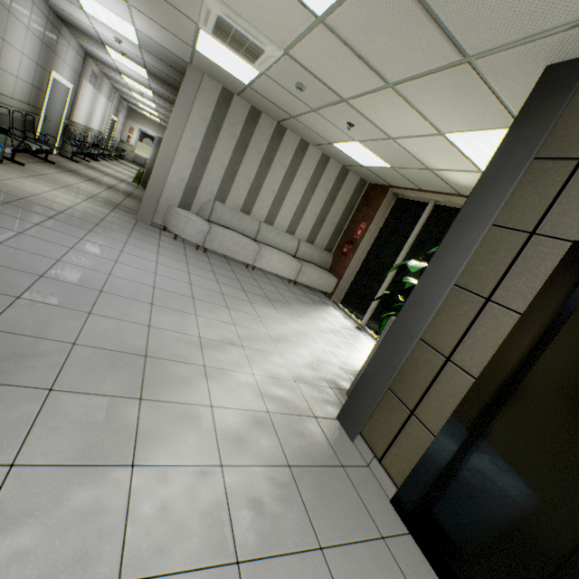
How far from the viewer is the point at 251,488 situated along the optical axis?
5.69 ft

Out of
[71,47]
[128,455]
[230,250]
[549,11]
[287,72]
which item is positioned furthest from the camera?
[71,47]

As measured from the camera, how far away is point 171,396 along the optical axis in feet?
6.93

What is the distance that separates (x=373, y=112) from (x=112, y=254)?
4.13 meters

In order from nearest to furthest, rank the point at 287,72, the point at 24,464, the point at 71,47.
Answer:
the point at 24,464
the point at 287,72
the point at 71,47

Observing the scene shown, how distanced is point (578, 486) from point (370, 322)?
5.27m

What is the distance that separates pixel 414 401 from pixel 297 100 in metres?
4.92

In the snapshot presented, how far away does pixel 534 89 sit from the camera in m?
2.13

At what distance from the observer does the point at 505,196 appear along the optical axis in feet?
6.82

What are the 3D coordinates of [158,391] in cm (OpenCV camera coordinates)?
(-95, 74, 211)

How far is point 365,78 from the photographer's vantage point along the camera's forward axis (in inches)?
131

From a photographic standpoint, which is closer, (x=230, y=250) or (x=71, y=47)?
(x=230, y=250)

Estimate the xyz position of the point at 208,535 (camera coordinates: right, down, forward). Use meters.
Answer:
(-0.39, 1.19, 1.40)

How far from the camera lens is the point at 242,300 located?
15.4ft

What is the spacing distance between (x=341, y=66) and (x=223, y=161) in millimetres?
3872

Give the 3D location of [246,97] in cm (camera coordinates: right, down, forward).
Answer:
(-88, -395, 595)

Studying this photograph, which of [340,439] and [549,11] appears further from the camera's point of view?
[340,439]

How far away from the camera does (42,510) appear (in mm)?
1211

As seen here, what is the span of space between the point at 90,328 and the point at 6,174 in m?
5.05

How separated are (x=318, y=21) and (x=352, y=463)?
4.04 meters

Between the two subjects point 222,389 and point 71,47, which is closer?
point 222,389

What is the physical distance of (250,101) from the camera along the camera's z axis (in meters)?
6.12

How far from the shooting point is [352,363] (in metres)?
4.36
